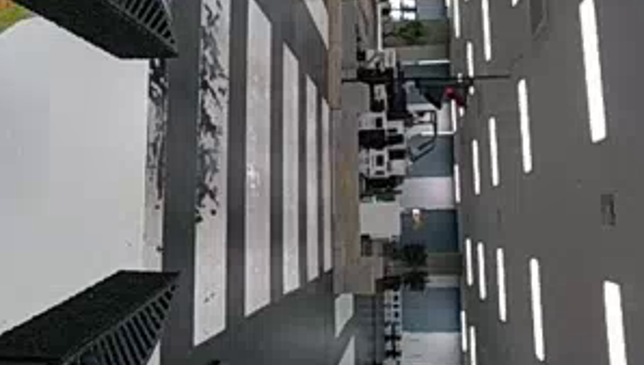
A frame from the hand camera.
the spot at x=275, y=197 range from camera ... 12.8 ft.
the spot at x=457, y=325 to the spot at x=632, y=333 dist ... 37.4 ft.
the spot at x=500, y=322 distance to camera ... 27.9 ft.
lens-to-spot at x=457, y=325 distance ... 46.4 ft.
